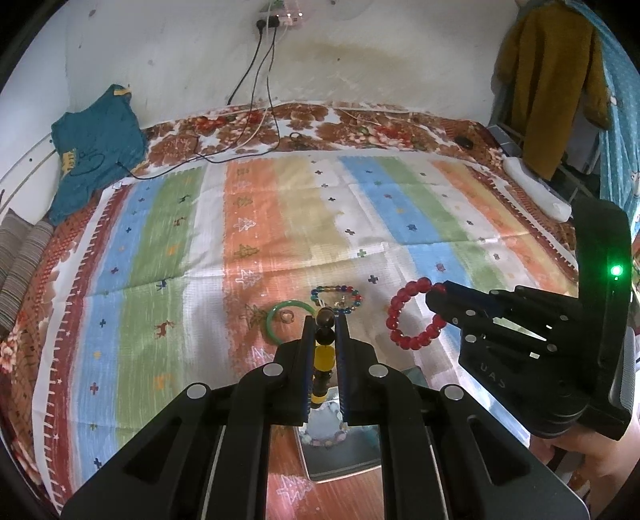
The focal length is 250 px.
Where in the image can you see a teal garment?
[96,148]

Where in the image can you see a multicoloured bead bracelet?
[335,289]

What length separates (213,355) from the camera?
0.278 metres

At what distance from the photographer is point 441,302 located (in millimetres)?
168

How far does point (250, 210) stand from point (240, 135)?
1.360ft

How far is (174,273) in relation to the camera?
1.155ft

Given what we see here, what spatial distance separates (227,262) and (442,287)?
0.325 meters

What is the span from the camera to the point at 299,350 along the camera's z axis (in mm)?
94

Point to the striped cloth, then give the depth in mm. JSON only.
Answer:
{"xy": [280, 224], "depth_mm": 458}

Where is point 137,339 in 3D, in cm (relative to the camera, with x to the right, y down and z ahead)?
(-27.2, 11.0, 26.8)

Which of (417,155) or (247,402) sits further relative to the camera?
(417,155)

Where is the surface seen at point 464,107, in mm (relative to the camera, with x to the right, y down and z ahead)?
(729, -813, 937)

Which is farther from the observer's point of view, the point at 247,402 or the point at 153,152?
the point at 153,152

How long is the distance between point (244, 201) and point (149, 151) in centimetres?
52.4

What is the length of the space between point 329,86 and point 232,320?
37.56 inches

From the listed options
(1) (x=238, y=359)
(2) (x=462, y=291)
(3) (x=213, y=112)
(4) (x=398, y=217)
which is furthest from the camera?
(3) (x=213, y=112)

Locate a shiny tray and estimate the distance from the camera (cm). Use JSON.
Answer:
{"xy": [343, 472], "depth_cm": 19.7}

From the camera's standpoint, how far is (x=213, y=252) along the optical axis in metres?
0.394

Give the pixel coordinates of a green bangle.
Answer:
[269,324]

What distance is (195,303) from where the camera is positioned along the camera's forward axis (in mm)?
323

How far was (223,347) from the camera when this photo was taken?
28.7 cm

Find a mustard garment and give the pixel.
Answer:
[551,80]

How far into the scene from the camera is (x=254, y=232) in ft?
1.436
